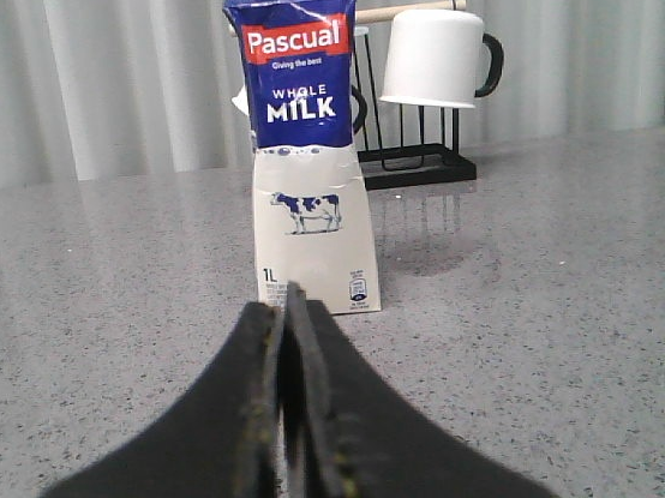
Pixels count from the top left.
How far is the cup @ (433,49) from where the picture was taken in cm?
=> 55.2 cm
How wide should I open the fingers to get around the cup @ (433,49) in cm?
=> 8.6 cm
